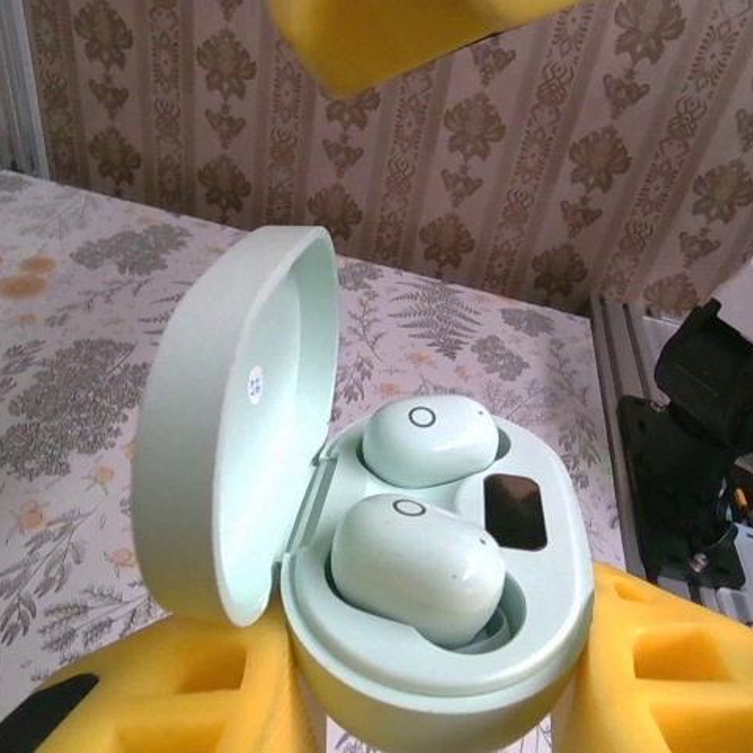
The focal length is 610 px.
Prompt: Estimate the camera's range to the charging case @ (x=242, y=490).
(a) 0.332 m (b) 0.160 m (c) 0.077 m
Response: c

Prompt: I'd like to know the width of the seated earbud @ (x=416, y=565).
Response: 0.014 m

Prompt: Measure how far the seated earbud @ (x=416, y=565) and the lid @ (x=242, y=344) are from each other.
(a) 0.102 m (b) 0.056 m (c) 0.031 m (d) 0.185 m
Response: c

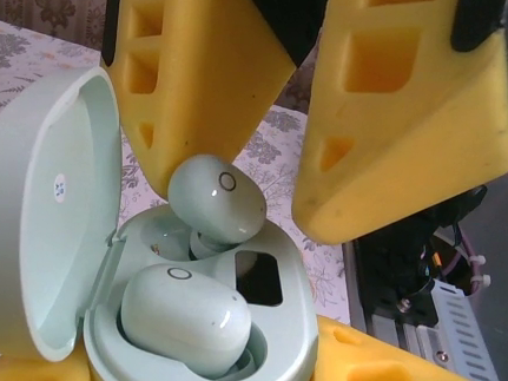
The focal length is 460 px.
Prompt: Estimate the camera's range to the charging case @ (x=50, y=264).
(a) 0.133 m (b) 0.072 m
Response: b

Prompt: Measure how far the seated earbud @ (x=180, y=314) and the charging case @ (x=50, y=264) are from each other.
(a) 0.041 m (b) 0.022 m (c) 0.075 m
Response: b

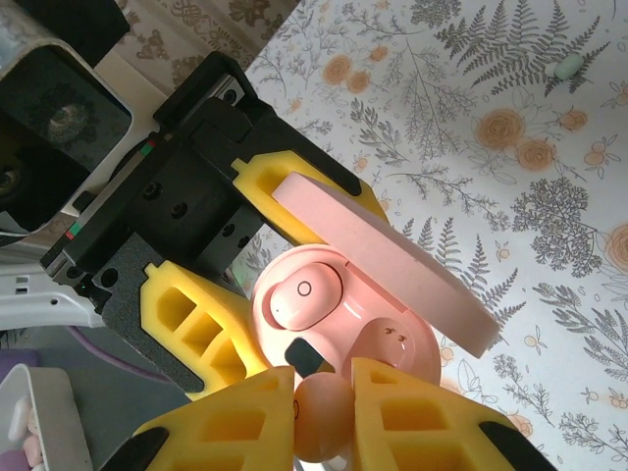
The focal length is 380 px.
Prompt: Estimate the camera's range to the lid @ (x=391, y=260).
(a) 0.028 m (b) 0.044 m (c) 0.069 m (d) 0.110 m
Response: c

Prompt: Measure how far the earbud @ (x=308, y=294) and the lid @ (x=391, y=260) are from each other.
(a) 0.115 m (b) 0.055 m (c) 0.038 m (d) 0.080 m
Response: c

